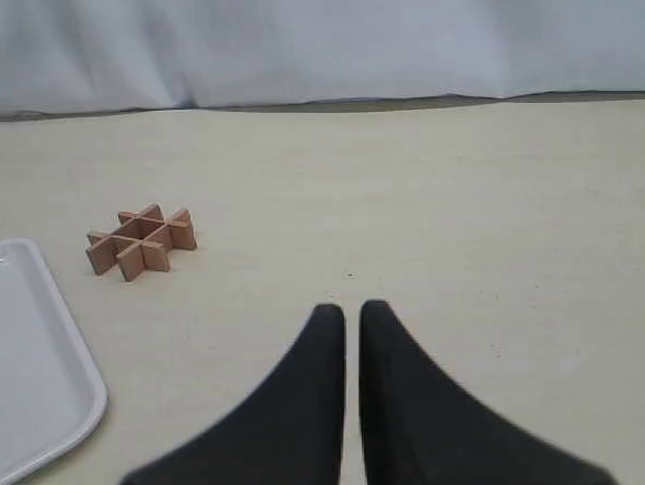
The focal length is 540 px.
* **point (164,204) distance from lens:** 54.4 centimetres.
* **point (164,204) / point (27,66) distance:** 30.2 centimetres.
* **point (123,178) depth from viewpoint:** 59.5 centimetres.
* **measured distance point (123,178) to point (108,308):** 21.7 centimetres.
